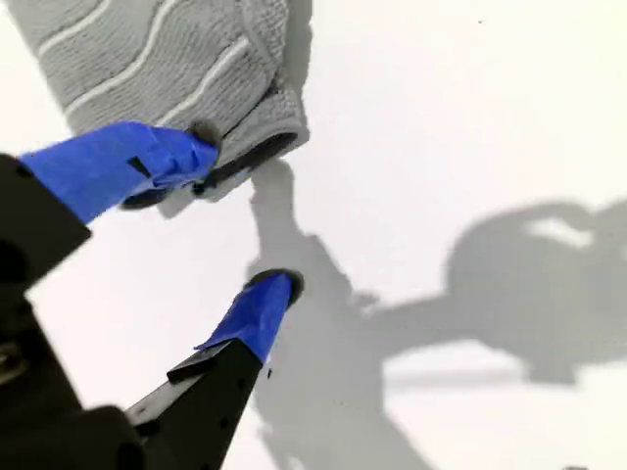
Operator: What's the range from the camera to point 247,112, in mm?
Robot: ~156 mm.
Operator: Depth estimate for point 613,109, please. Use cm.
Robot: ~12.9 cm.
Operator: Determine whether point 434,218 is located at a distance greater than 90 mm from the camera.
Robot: Yes.
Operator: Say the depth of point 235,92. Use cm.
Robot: ~15.4 cm.
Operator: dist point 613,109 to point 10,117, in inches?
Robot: ~10.1 in.
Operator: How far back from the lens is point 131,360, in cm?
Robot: ~22.0 cm.
